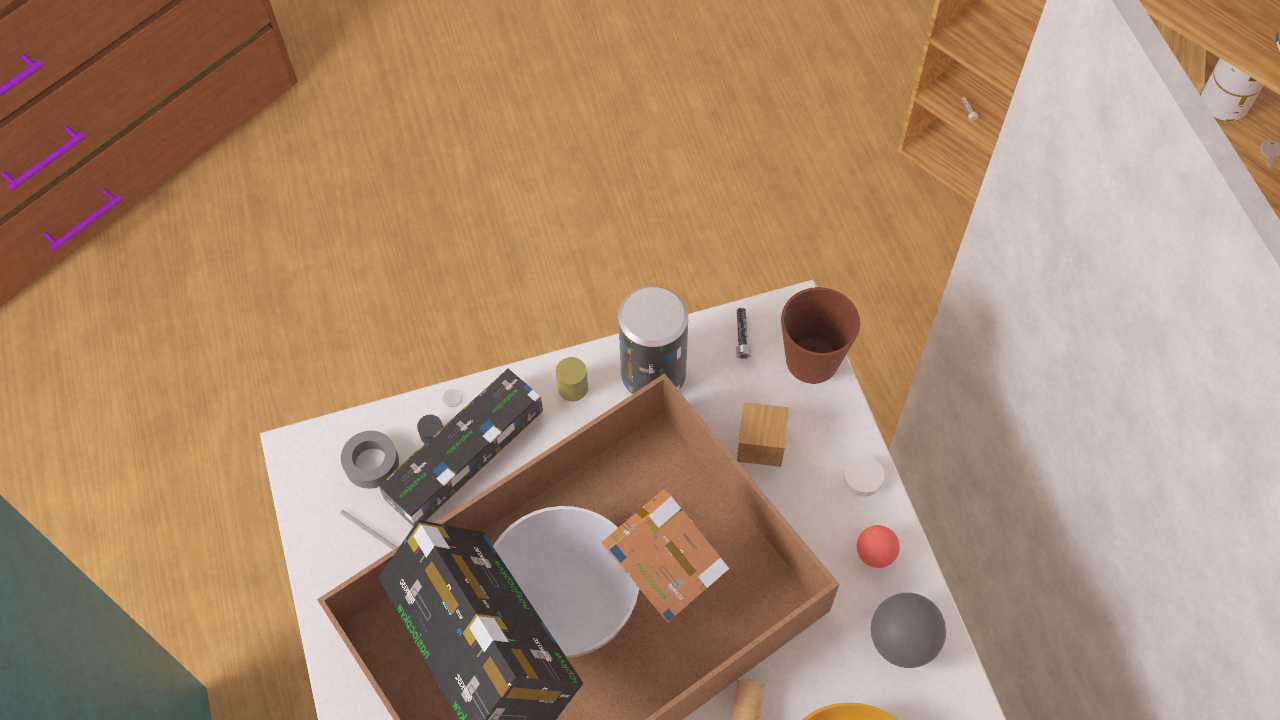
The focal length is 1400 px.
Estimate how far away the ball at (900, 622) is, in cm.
121.6
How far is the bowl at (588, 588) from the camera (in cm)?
127.5
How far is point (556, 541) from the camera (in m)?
1.308
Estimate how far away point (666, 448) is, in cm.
137.2
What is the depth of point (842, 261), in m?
2.309
